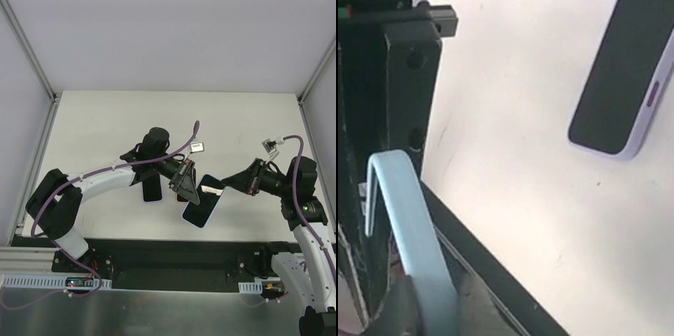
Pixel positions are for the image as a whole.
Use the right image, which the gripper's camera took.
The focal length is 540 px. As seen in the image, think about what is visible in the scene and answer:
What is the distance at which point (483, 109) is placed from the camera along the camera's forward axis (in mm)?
604

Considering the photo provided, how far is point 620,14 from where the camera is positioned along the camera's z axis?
462mm

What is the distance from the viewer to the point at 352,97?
203 millimetres

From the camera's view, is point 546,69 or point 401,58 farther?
point 546,69

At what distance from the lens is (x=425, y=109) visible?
21.5 cm

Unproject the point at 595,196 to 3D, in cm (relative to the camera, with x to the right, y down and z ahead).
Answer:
(7.1, 2.4, 44.1)

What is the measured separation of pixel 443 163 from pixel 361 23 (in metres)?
0.45

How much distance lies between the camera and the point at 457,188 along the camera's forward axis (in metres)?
0.60

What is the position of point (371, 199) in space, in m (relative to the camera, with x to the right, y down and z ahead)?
(-0.049, 0.012, 0.193)

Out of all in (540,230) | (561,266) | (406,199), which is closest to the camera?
(406,199)

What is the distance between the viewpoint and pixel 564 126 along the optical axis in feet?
1.62

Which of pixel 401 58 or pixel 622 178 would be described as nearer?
pixel 401 58

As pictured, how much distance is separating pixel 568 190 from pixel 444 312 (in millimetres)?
347

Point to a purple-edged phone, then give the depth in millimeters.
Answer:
[635, 55], 433 millimeters

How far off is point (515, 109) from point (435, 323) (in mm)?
443

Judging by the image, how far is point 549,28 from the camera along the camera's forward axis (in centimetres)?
55.0

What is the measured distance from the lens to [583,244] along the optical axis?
0.44m

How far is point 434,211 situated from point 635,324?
313 mm
